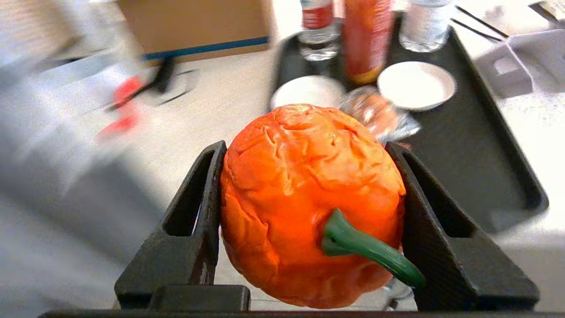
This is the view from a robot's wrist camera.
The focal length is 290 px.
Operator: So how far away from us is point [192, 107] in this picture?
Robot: About 50.2 centimetres
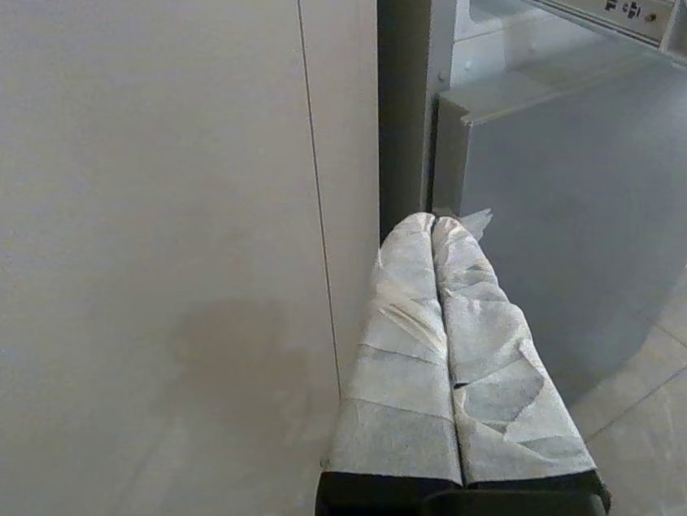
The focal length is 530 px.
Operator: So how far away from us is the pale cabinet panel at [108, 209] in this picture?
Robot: About 38.3 centimetres
